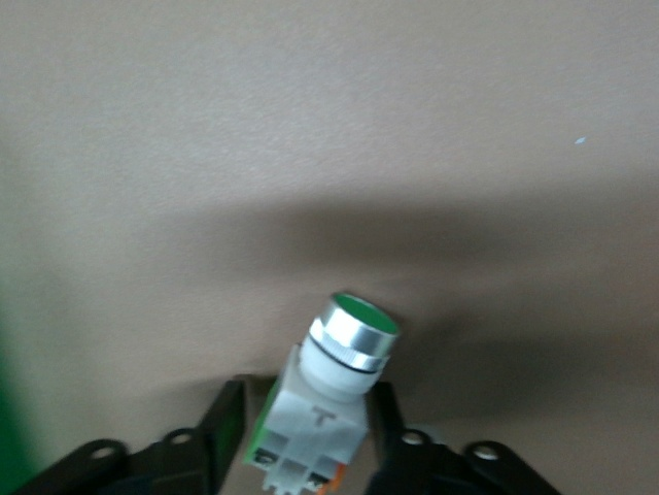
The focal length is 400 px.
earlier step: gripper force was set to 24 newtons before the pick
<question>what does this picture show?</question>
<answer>a black gripper is holding a push button switch with a green top and a silver ring, in front of a plain beige surface.</answer>
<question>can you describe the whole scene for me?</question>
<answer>two black fingers come in from the bottom edge with a whitish switch part between them. behind it is a plain beige surface with soft, blurry shadows and a tiny light speck towards the upper right. there's also a blurry green patch at the lower left edge.</answer>
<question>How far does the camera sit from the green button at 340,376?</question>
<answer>about 13 cm</answer>
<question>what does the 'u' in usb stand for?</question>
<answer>universal</answer>
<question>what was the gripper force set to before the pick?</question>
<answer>it was set to 24 newtons.</answer>
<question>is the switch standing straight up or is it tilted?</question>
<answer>it's tilted, with its top leaning to the right.</answer>
